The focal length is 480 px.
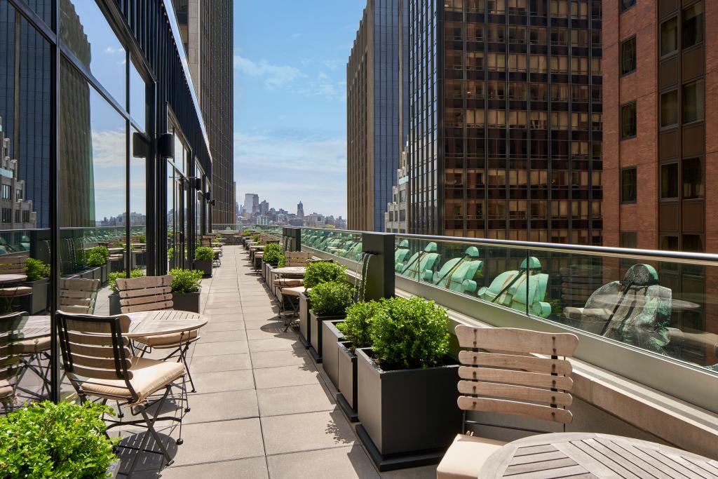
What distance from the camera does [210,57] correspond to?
62.6 m

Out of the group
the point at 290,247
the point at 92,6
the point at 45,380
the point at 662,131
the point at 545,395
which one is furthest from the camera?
the point at 662,131

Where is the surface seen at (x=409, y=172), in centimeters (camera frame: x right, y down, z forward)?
(755, -1013, 7225)

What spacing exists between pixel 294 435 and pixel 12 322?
2.55 metres

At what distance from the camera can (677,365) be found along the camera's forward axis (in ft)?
9.43

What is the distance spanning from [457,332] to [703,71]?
95.6 feet

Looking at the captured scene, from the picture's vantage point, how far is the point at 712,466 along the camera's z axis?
6.83 feet

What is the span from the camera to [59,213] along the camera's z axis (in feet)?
15.3

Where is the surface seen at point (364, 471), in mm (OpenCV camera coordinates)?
(43, 1891, 3912)

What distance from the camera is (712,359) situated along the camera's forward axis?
2.72m

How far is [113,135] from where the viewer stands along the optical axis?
709 centimetres

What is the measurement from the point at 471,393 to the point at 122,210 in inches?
262

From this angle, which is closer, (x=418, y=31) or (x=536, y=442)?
(x=536, y=442)

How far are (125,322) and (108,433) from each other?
1.52 meters

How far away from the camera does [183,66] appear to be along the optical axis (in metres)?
14.4

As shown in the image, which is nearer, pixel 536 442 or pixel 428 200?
pixel 536 442

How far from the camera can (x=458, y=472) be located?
2826 millimetres

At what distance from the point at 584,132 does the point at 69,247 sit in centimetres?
6697

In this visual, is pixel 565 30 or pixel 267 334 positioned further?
pixel 565 30

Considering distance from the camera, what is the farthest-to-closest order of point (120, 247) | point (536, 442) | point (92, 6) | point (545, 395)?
point (120, 247)
point (92, 6)
point (545, 395)
point (536, 442)

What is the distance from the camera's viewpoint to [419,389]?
4.07 metres

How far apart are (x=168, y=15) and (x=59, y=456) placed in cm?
1144

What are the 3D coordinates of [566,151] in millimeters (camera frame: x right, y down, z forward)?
(26769, -11285, 61812)
